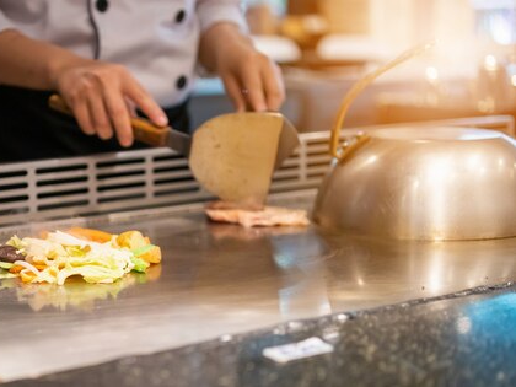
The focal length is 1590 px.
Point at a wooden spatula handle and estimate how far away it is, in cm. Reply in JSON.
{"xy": [136, 124], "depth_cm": 225.9}
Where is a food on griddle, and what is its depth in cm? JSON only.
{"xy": [71, 257], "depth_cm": 196.9}
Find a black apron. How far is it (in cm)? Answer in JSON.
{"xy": [32, 128], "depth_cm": 254.0}
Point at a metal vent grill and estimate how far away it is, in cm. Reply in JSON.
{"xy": [32, 191], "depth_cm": 227.4}
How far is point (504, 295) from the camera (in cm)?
187.7
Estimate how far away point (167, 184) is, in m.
2.418
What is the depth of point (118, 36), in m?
2.509
